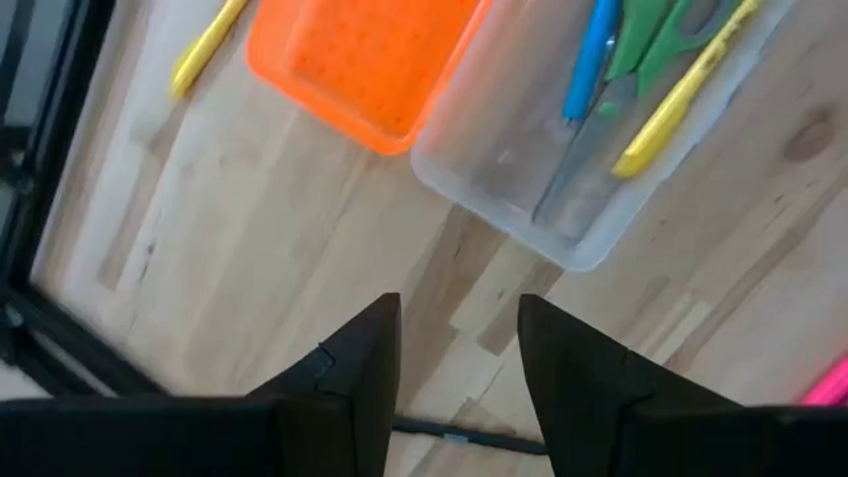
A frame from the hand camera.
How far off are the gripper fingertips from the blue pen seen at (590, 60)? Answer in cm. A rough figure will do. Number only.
21

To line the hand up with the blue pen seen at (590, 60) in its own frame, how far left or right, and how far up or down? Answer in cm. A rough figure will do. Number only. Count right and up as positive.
[9, 7]

